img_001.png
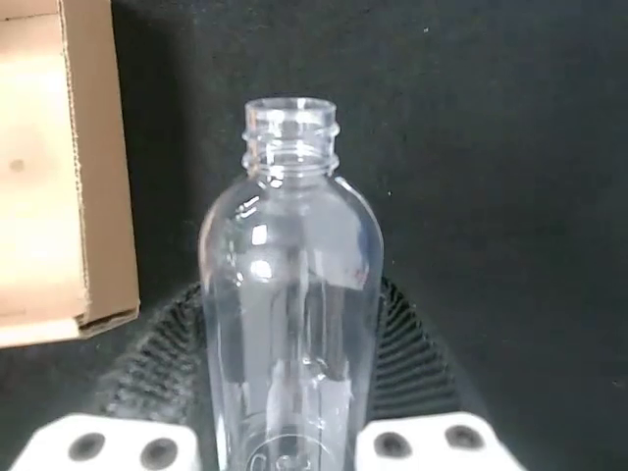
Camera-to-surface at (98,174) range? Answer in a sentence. In camera coordinates, the surface at (98,174) has a depth of 17.4 cm.
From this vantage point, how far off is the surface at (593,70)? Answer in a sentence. Seen from the camera, the surface at (593,70) lies at a depth of 20.1 cm.
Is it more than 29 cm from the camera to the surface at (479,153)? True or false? False
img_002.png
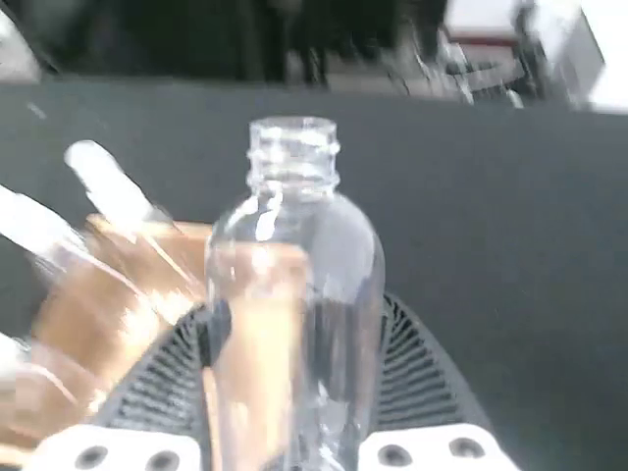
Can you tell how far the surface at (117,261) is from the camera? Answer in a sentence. The z-distance from the camera to the surface at (117,261) is 28.5 cm.
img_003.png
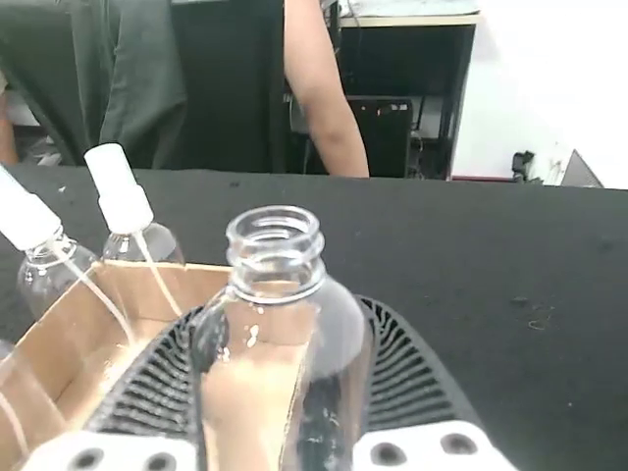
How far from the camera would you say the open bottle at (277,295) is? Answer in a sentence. The camera sees the open bottle at (277,295) at a depth of 10.4 cm.
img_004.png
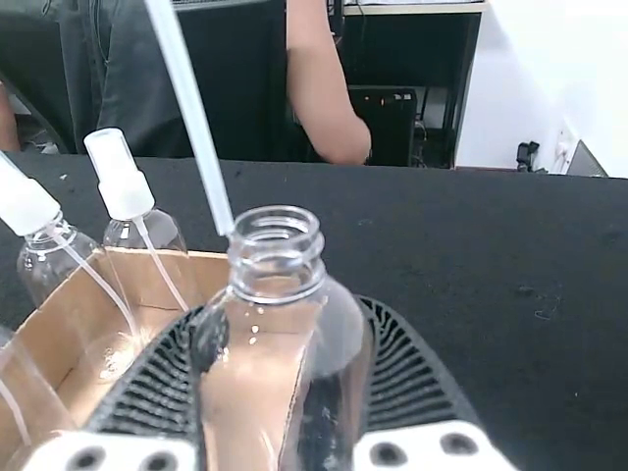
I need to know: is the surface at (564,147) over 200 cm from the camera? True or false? False
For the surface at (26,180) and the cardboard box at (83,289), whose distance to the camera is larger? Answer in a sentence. When the surface at (26,180) and the cardboard box at (83,289) are compared by camera distance, the farther is the cardboard box at (83,289).
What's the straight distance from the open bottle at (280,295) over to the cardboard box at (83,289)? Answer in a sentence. The distance separating the open bottle at (280,295) and the cardboard box at (83,289) is roughly 17.7 cm.
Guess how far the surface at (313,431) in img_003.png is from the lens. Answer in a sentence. The camera is separated from the surface at (313,431) in img_003.png by 10.4 cm.
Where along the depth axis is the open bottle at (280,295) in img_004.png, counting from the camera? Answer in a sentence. The open bottle at (280,295) in img_004.png appears at a camera distance of 10.3 cm.
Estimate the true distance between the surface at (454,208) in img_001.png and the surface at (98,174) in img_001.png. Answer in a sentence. The surface at (454,208) in img_001.png and the surface at (98,174) in img_001.png sit about 15.0 cm from each other.
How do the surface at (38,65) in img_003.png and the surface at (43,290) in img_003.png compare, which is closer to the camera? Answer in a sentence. In the depth comparison of the surface at (38,65) in img_003.png and the surface at (43,290) in img_003.png, the closer one is the surface at (43,290) in img_003.png.
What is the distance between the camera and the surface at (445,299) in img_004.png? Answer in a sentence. The distance between the camera and the surface at (445,299) in img_004.png comes out to 30.0 cm.
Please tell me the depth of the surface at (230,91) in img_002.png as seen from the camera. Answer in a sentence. Looking through the camera, the surface at (230,91) in img_002.png is about 45.8 cm away.
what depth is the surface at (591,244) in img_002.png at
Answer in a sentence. The distance from the camera to the surface at (591,244) in img_002.png is 32.7 cm.
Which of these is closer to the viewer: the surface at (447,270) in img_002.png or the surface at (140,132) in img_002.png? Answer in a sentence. For the surface at (447,270) in img_002.png versus the surface at (140,132) in img_002.png, closer to the camera is the surface at (447,270) in img_002.png.
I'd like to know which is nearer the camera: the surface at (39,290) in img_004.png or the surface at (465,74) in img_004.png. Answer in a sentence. In the depth comparison of the surface at (39,290) in img_004.png and the surface at (465,74) in img_004.png, the closer one is the surface at (39,290) in img_004.png.
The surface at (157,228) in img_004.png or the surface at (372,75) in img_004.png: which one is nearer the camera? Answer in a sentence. Of the surface at (372,75) in img_004.png and the surface at (157,228) in img_004.png, the one nearer the lens is the surface at (157,228) in img_004.png.
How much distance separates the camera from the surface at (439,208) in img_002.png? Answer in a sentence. In camera coordinates, the surface at (439,208) in img_002.png has a depth of 35.4 cm.
